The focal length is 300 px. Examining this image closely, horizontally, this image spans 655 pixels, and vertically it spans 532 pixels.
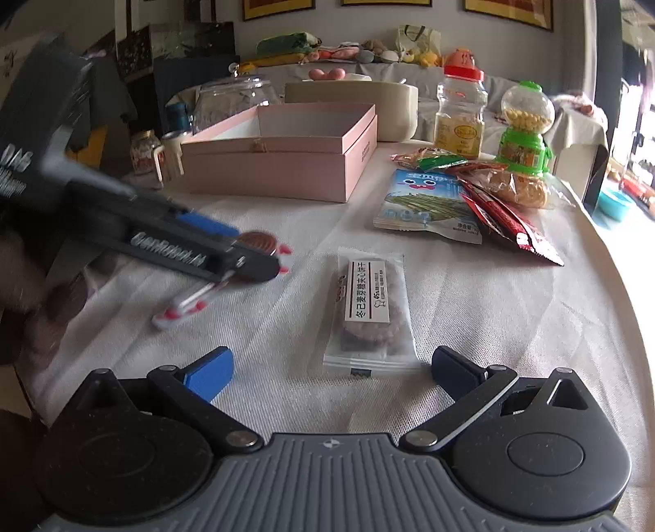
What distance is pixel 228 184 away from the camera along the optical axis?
1.044ft

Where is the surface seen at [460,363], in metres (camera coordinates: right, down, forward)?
(0.048, 0.032, 0.104)

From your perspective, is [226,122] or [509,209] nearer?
[509,209]

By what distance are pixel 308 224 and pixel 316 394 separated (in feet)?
0.541

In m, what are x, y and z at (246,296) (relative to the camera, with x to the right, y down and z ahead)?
(-0.056, 0.013, 0.195)

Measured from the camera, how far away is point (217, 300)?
0.193 m

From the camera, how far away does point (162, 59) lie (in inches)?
58.71

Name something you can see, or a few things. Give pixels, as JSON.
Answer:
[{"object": "clear-wrapped biscuit pack", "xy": [368, 303]}]

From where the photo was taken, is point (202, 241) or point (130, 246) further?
point (202, 241)

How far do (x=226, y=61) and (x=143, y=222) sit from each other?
280.5cm

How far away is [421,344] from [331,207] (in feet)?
0.574

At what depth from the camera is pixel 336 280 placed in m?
0.206

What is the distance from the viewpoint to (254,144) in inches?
11.10

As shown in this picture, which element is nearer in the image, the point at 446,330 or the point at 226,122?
the point at 446,330

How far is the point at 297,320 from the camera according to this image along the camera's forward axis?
0.178m

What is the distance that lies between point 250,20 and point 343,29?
0.906 metres

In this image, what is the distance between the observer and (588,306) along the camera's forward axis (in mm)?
171

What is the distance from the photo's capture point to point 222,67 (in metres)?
2.032
